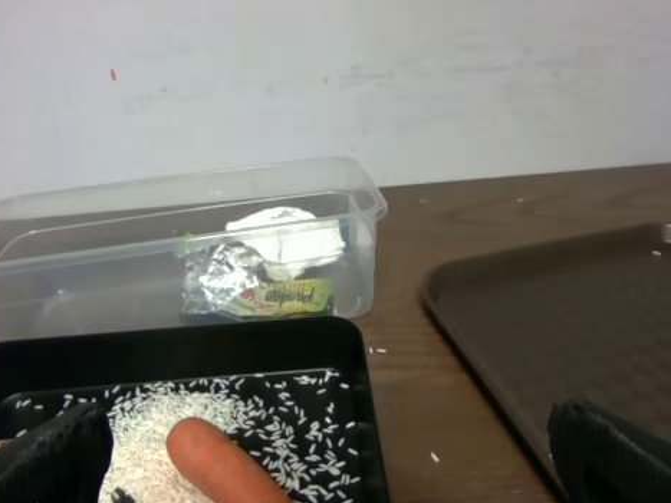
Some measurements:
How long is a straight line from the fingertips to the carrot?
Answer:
It measures 17.0 cm.
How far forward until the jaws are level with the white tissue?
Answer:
Something like 23.3 cm.
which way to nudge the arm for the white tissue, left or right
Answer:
From what I can see, left.
